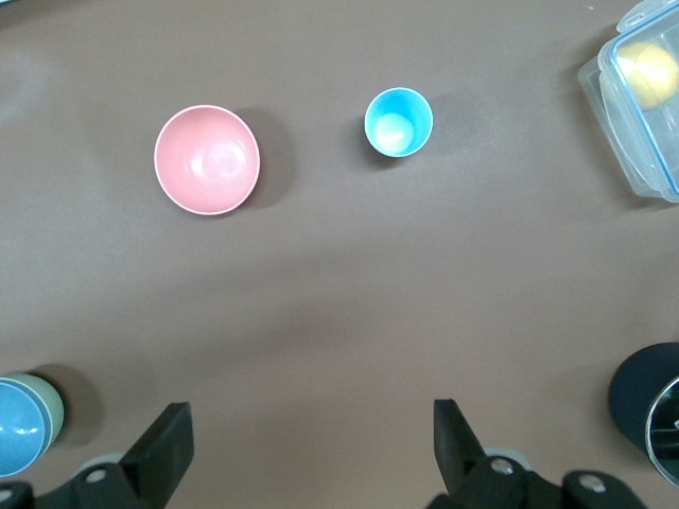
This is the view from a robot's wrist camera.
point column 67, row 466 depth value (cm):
65
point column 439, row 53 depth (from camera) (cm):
52
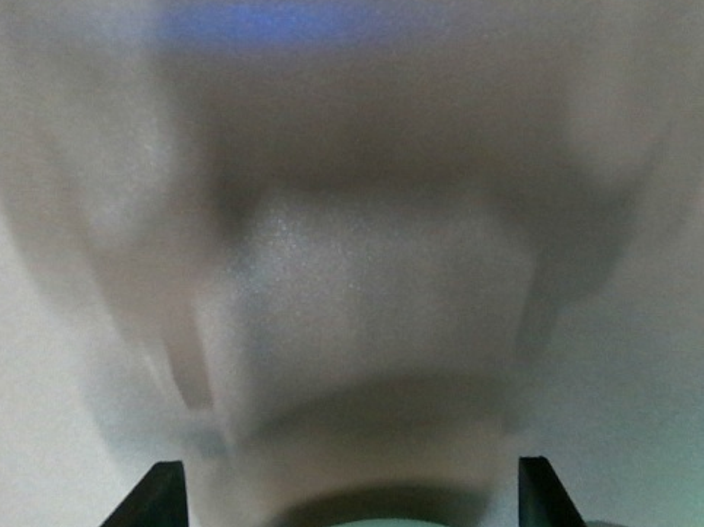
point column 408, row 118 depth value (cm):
12
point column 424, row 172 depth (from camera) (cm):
12
